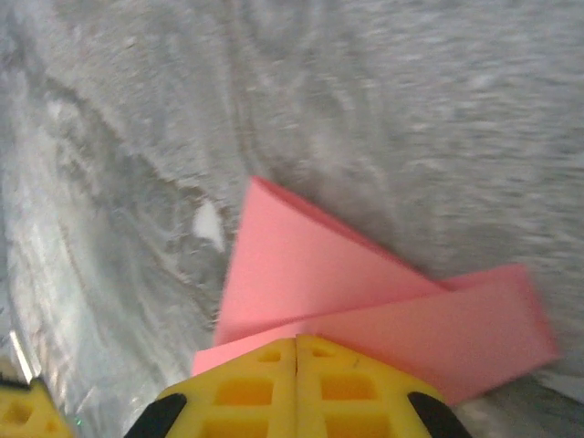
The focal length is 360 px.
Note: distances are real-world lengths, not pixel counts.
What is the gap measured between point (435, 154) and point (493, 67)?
19 millimetres

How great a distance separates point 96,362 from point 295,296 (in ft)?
0.79

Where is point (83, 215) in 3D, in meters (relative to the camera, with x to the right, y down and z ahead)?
(-0.148, -0.003, 0.250)

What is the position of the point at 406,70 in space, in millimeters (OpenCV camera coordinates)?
(25, -32, 77)

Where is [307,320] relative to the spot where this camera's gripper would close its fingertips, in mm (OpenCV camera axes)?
(3, -9, 0)

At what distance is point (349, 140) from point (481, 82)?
32mm

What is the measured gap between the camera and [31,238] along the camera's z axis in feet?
1.31

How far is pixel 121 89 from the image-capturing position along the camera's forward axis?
18.4 cm

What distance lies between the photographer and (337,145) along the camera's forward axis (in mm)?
92

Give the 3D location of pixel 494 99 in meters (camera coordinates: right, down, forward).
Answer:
(0.037, -0.022, 0.066)

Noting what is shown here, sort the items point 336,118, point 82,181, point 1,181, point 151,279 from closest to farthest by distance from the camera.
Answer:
1. point 336,118
2. point 151,279
3. point 82,181
4. point 1,181

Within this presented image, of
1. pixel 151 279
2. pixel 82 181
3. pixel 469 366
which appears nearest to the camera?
pixel 469 366

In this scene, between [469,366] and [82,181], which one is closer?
[469,366]

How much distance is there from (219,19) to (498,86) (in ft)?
0.31

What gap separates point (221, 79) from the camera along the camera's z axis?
124 mm

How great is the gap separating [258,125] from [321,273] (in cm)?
5.1

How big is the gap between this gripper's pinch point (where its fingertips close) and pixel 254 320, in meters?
0.02

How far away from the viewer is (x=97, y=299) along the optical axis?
247mm

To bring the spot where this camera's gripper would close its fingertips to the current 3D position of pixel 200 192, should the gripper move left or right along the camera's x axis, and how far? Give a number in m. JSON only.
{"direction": "left", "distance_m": 0.037}

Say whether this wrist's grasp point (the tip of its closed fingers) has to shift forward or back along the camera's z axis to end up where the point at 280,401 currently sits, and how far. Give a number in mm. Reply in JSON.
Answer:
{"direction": "back", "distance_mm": 32}

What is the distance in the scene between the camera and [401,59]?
3.05 inches

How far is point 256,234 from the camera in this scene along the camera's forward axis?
10.7 cm

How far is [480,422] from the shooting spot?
0.240ft

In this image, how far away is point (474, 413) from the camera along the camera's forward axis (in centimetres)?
7.4

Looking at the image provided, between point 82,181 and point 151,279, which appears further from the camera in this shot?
point 82,181
